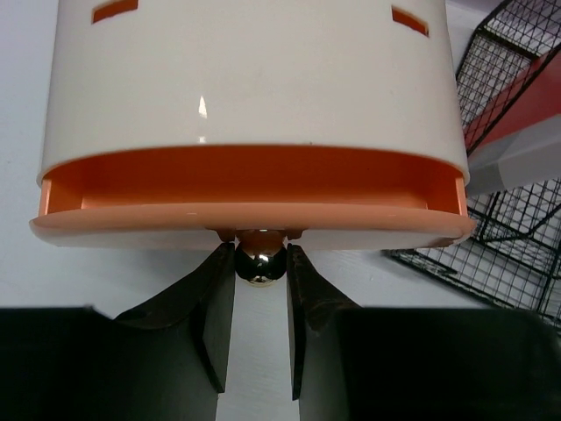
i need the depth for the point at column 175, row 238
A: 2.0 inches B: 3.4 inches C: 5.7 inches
C
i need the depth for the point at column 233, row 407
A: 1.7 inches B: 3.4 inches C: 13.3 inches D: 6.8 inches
C
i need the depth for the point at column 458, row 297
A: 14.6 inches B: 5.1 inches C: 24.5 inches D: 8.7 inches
A
